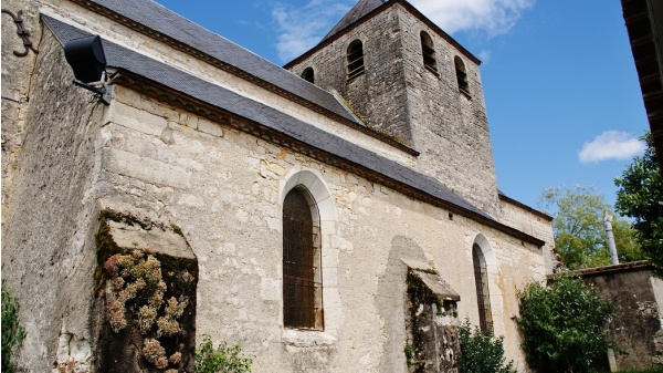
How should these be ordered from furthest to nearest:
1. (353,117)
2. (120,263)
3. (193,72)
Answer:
(353,117)
(193,72)
(120,263)

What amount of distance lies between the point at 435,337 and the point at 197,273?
3975mm

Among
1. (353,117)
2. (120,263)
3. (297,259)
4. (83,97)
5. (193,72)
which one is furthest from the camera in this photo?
(353,117)

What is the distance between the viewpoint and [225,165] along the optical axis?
646 cm

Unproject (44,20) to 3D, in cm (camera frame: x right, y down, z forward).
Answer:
(-405, -234, 774)

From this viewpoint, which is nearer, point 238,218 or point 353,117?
point 238,218

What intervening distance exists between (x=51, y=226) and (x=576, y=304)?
9.86 m

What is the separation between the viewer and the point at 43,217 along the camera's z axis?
607 centimetres

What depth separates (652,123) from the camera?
3.42 meters

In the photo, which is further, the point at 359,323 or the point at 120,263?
the point at 359,323

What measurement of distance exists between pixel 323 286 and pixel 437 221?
9.99ft

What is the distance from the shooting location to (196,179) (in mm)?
6090

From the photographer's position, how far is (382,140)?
12820mm

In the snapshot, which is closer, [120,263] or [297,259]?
[120,263]

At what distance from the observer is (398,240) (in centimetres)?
856

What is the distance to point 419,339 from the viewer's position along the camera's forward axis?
7.85m

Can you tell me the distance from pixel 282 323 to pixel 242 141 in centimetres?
226

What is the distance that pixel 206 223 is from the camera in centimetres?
600

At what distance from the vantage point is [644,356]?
39.5 ft

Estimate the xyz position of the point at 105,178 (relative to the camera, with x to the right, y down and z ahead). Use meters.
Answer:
(-2.17, -0.07, 5.28)

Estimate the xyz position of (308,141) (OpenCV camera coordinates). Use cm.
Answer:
(-36, -72, 873)

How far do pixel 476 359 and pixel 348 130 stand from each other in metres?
6.00

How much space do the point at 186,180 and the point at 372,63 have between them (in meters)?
10.2
